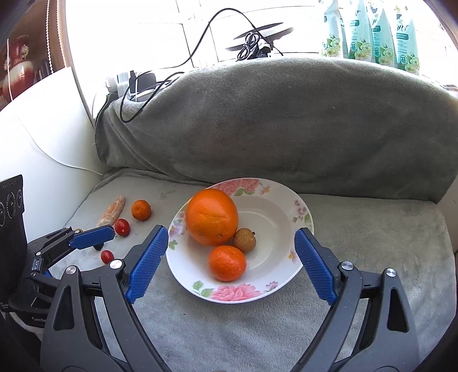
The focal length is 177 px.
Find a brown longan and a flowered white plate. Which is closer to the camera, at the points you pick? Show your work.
Brown longan: pixel (244, 240), depth ≈ 18.8 cm
Flowered white plate: pixel (274, 217), depth ≈ 22.3 cm
Comparison: 18.8 < 22.3
Closer: brown longan
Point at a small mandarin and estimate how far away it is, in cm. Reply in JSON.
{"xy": [227, 263], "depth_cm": 16.0}
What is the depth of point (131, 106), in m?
0.242
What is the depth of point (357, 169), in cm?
19.7
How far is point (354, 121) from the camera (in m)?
0.160
